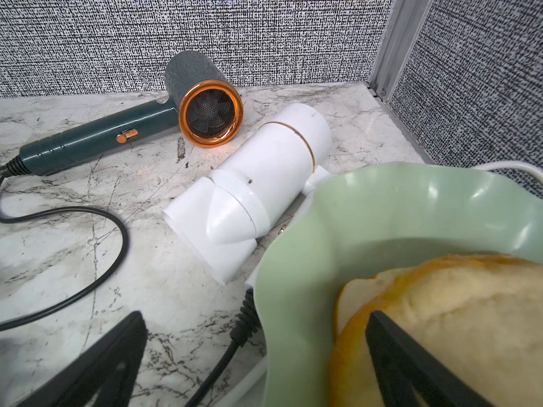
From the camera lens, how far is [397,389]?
78 millimetres

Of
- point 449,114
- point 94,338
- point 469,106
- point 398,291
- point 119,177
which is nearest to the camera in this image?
point 398,291

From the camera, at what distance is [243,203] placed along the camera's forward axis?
162 mm

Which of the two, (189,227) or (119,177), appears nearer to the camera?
(189,227)

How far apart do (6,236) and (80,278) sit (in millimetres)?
98

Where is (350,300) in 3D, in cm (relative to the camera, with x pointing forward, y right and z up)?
(15.0, 5.0, -5.7)

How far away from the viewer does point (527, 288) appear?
10.3cm

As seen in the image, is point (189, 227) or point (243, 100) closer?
point (189, 227)

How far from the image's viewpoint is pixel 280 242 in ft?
0.451

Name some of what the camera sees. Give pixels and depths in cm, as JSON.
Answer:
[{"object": "white dryer", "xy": [257, 183], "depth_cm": 16.8}]

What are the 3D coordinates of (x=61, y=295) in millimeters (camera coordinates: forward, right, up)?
(170, -165, -67)

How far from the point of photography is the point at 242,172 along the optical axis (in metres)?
0.170

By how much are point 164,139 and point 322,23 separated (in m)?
0.280

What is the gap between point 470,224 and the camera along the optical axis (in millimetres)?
180

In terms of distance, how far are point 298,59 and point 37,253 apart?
1.322 ft

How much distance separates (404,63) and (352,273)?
1.197 feet

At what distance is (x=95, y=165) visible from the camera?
0.260 metres

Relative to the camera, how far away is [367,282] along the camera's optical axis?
6.16 inches
